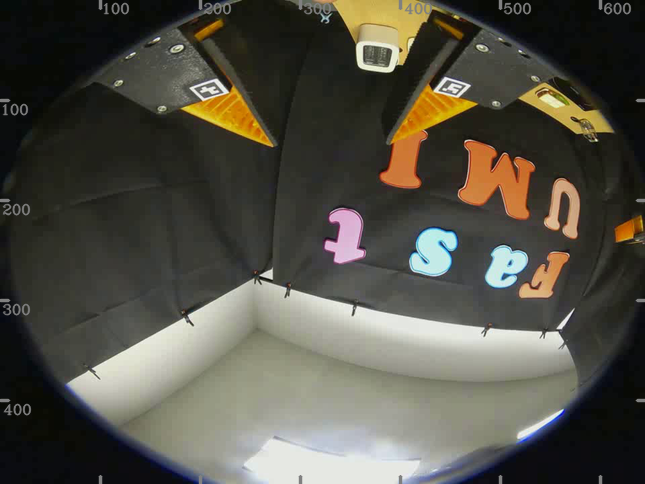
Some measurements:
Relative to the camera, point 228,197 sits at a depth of 81.7 centimetres.
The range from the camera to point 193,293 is 81.4 centimetres.
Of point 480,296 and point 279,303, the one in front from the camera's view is point 480,296.
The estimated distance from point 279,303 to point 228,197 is 212.5 centimetres.
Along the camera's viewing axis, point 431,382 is 200.9 centimetres out.
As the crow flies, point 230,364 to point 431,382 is 265.2 centimetres.
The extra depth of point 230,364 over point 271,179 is 116.1 centimetres.
